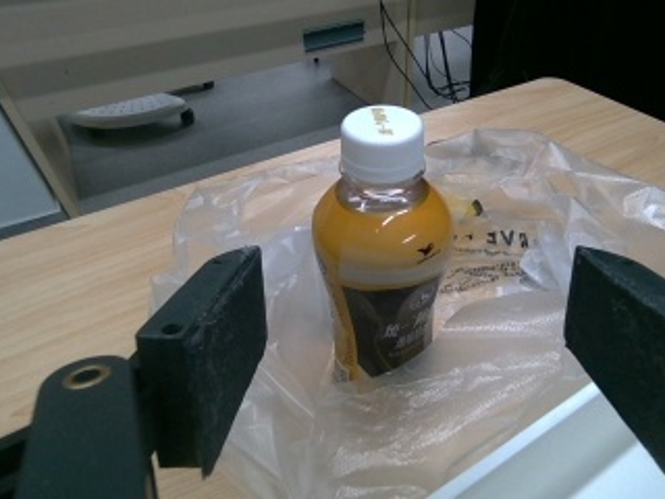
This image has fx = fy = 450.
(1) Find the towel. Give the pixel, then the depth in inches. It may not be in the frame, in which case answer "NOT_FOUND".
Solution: NOT_FOUND
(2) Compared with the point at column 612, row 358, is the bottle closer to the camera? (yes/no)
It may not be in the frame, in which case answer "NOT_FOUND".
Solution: no
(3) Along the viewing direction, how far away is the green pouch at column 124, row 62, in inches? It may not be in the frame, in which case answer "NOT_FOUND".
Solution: NOT_FOUND
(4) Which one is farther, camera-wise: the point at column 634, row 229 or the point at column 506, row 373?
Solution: The point at column 634, row 229.
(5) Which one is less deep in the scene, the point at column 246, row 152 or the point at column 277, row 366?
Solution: Closer: the point at column 277, row 366
